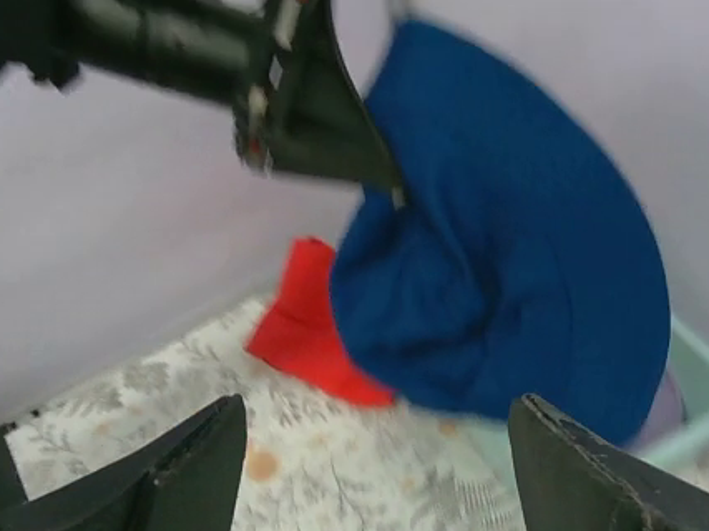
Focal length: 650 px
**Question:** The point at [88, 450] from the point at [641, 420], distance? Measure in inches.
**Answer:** Approximately 25 in.

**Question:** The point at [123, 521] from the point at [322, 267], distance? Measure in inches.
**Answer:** Approximately 30 in.

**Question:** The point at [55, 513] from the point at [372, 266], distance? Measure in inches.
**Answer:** Approximately 13 in.

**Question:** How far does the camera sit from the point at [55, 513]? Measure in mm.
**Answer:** About 78 mm from the camera.

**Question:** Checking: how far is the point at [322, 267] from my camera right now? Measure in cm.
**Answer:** Approximately 84 cm.

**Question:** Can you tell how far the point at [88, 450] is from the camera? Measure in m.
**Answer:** 0.77 m from the camera.

